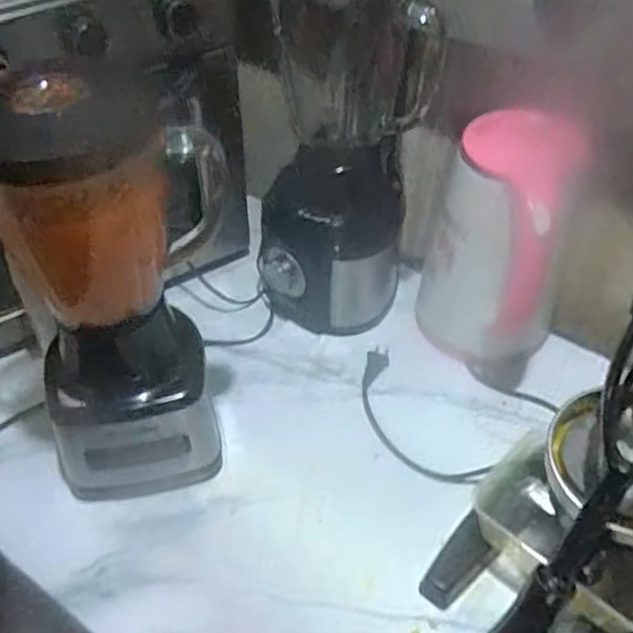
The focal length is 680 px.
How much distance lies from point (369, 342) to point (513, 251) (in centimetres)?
22.0

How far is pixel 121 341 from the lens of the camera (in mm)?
612

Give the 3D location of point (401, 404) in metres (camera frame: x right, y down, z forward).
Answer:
(0.098, 0.101, 0.782)

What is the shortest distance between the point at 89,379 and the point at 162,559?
0.624 feet

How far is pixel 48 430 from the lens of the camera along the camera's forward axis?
2.439 feet

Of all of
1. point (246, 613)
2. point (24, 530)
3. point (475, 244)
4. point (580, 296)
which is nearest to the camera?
point (246, 613)

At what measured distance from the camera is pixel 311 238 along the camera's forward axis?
0.790m

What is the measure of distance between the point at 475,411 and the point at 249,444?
0.256m

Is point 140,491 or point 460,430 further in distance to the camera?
point 460,430

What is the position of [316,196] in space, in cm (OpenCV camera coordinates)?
(-0.1, -13.5, 77.7)

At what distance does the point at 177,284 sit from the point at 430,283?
0.342 m

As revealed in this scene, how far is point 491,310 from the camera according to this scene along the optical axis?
0.759m

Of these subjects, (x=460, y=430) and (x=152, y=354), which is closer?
(x=152, y=354)

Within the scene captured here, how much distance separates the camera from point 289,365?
82.6cm

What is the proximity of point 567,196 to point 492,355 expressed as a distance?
19.1 centimetres

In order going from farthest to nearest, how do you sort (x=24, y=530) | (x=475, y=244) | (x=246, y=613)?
(x=475, y=244), (x=24, y=530), (x=246, y=613)

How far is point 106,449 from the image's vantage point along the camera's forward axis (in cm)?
64.0

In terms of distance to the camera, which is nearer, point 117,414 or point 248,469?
point 117,414

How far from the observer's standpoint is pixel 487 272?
0.745 meters

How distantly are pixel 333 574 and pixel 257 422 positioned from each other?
0.201 metres

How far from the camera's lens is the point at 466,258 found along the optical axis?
76.6 centimetres

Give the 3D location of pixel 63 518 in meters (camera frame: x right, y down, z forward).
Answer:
(-0.257, 0.205, 0.673)

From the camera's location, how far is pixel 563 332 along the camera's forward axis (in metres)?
0.872
